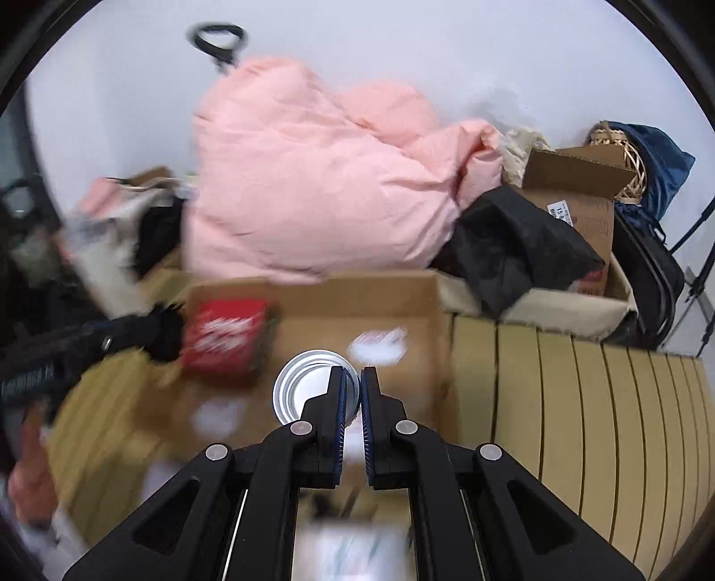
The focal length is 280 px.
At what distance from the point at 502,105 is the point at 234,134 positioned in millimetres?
611

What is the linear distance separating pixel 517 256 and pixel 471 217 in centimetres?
7.8

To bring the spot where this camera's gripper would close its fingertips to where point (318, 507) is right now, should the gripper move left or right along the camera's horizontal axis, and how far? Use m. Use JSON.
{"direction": "left", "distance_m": 0.031}

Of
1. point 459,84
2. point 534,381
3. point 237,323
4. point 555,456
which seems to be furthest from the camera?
point 459,84

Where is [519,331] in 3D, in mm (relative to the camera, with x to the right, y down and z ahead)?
(206, 36, 296)

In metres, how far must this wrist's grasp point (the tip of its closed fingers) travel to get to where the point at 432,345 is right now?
0.18

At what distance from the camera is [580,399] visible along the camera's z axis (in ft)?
0.71

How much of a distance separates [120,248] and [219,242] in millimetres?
393

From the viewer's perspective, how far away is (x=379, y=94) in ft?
1.60

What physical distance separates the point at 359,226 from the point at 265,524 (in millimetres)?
268

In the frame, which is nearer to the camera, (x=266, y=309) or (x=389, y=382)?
(x=389, y=382)

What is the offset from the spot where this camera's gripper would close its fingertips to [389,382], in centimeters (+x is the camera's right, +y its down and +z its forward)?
(3.7, 4.5, 14.3)

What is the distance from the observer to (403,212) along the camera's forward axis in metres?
0.28

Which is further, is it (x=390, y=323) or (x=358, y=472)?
(x=390, y=323)

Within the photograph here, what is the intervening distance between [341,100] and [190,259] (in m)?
0.48

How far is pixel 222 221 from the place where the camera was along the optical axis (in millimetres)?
308

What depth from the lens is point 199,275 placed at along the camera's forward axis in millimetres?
382

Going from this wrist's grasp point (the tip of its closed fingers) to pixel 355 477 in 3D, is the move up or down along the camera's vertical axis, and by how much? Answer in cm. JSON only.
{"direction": "down", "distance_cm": 11.8}

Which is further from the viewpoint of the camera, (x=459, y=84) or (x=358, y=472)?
(x=459, y=84)

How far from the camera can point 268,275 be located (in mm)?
336

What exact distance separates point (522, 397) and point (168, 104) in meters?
1.30

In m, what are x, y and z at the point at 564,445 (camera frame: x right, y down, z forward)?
(0.216, 0.146, 0.189)

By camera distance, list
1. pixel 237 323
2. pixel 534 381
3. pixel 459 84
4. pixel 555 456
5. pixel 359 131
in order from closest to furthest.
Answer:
pixel 555 456 < pixel 534 381 < pixel 237 323 < pixel 359 131 < pixel 459 84

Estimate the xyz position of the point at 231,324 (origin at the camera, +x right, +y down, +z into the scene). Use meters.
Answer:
(-0.144, 0.026, 0.304)

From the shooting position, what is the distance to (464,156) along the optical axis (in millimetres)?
291

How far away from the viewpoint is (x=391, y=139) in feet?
1.59

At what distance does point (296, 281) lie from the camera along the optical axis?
0.33m
